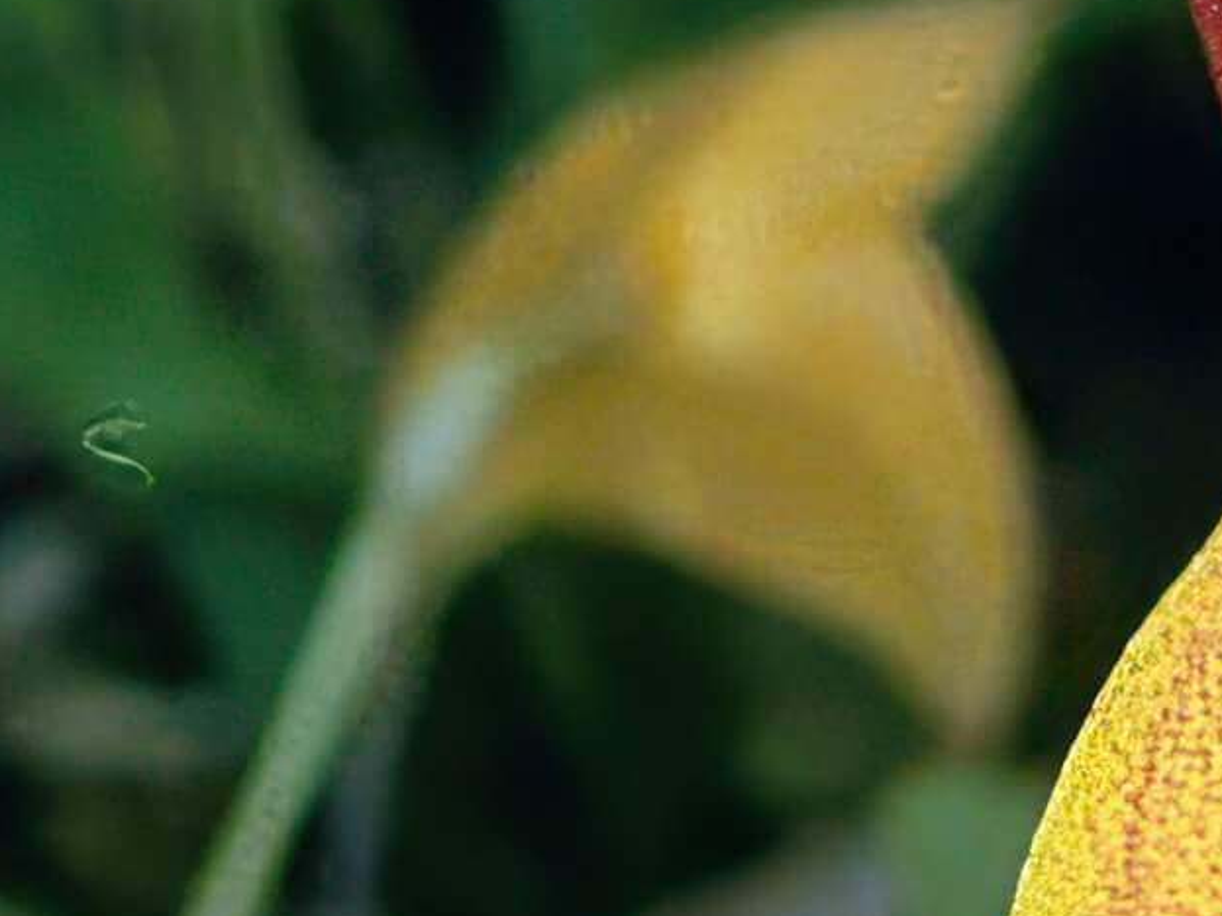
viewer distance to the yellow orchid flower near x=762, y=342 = 5.9 in
